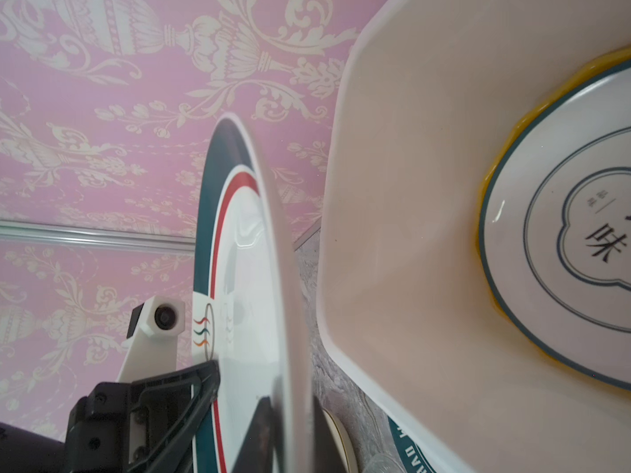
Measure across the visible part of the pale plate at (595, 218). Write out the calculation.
Real size ≈ 17.7 cm
Edges: (594, 78), (594, 376)
Size in the image = 376 - 78 = 298 px
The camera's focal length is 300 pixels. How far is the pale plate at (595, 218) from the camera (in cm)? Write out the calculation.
Distance from the camera = focal length × real size / size in the image = 300 × 17.7 / 298 = 17.8 cm
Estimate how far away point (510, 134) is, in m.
0.24
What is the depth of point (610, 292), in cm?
18.7
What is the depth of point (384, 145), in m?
0.26
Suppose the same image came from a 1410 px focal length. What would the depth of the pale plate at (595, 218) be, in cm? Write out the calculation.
Distance from the camera = focal length × real size / size in the image = 1410 × 17.7 / 298 = 83.7 cm
